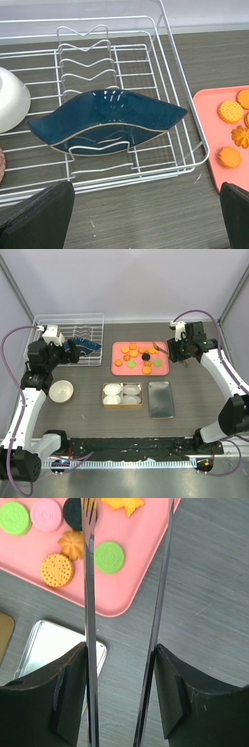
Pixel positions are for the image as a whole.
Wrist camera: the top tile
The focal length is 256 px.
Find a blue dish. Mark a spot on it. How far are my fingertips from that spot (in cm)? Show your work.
Where the fingertips would meet: pixel (146, 188), depth: about 14.9 cm
Blue dish: pixel (105, 119), depth: about 30.2 cm
Ahead = object depth - fingertip depth = 30.2 - 14.9 = 15.3 cm
Right of the fingertips: about -5.2 cm
Down from the fingertips: about -6.2 cm
Straight-line distance = sqrt(ahead^2 + right^2 + down^2) = sqrt(15.3^2 + (-5.2)^2 + (-6.2)^2) = 17.3 cm
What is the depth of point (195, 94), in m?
0.499
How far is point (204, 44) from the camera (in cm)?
55.2
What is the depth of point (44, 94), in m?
0.447
